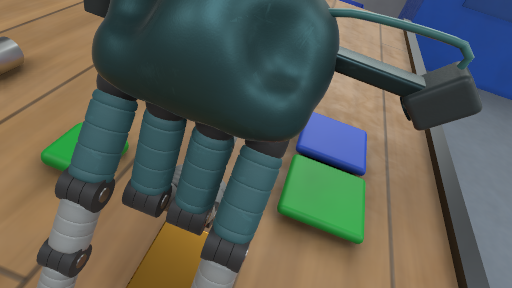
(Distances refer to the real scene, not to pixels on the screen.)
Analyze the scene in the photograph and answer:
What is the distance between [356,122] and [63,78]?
0.41 metres

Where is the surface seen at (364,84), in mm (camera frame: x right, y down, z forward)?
(201, -110, 596)

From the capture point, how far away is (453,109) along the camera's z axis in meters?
0.13

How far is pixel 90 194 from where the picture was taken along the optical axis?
13.7cm

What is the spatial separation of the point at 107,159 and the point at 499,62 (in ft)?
11.87

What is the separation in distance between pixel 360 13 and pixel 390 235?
0.28 m

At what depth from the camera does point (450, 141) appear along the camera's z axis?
221.1 cm

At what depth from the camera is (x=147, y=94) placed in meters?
0.12

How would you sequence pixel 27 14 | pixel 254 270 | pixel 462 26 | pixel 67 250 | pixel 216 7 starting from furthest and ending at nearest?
1. pixel 462 26
2. pixel 27 14
3. pixel 254 270
4. pixel 67 250
5. pixel 216 7

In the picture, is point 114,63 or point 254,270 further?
point 254,270

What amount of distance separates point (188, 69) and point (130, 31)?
1.22 inches

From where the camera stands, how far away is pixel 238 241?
0.435 ft

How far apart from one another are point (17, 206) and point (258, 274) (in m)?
0.21

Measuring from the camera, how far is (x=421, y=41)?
2.96 meters

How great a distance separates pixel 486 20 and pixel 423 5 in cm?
52.7

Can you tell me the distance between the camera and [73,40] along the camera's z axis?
47.5 cm

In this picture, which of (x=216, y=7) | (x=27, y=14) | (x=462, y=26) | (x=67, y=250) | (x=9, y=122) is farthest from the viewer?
(x=462, y=26)

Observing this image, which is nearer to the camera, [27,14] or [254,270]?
[254,270]

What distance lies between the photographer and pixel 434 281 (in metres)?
0.31

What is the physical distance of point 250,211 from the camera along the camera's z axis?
13.2cm

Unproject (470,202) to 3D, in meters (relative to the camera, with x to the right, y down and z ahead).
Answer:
(1.183, 0.323, 1.776)

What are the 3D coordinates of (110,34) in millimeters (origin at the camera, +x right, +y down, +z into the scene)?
(-54, -41, 120)
